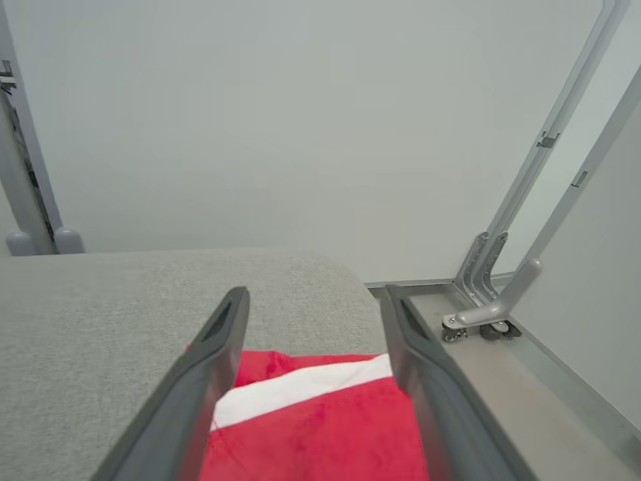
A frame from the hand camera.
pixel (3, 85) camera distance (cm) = 44.8
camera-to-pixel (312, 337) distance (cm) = 29.9
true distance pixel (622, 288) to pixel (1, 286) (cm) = 74.1
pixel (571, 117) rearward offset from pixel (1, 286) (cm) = 31.0
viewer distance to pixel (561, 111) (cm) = 60.5
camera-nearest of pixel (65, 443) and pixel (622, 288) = pixel (65, 443)
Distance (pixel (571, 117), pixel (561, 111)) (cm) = 2.2
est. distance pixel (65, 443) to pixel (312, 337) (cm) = 19.2
